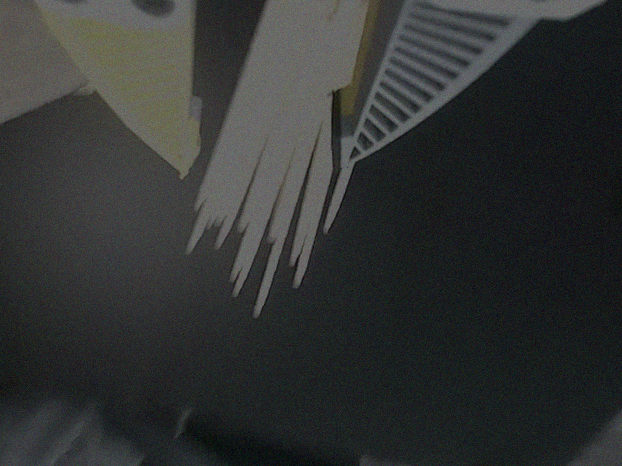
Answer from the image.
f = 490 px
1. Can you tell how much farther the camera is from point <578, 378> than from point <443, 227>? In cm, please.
5.4
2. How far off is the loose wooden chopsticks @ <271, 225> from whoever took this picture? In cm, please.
32.4
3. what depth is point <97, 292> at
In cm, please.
33.6
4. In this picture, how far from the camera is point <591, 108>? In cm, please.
30.7
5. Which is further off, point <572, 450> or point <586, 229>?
point <572, 450>
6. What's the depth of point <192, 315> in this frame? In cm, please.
34.7
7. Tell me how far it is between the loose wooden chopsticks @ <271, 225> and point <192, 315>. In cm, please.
8.9
